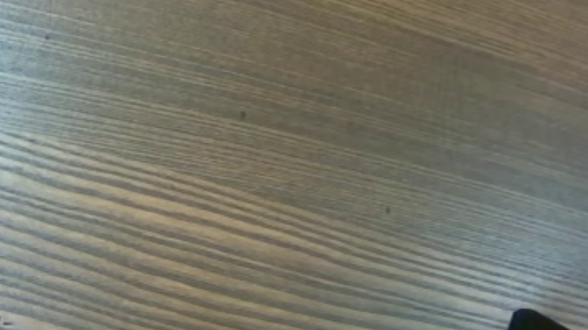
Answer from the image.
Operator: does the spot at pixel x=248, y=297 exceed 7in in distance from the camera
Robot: yep
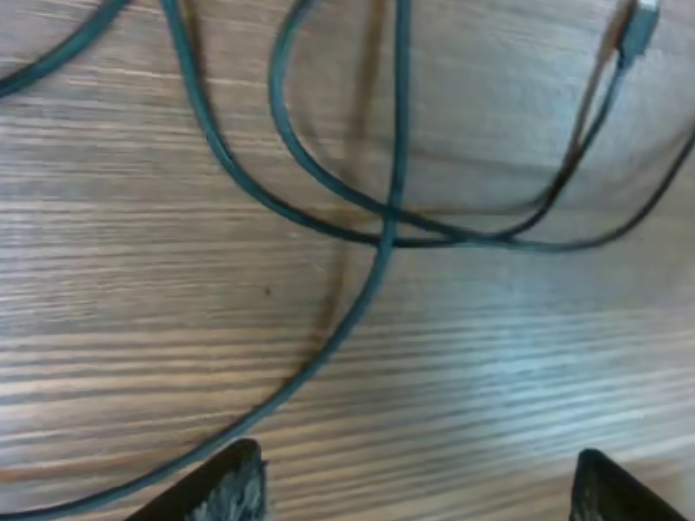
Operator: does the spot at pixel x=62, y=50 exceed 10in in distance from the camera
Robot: nope
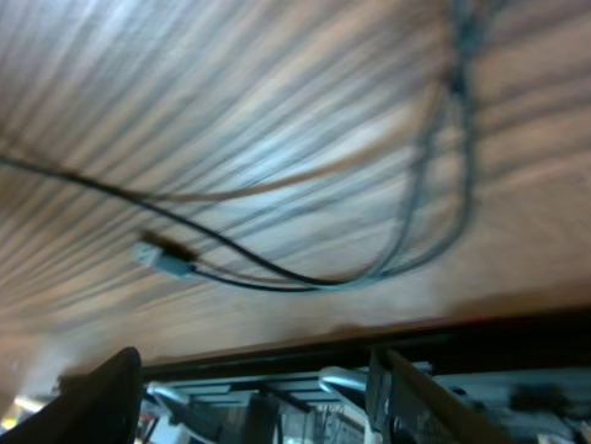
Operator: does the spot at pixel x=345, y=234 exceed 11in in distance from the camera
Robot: nope
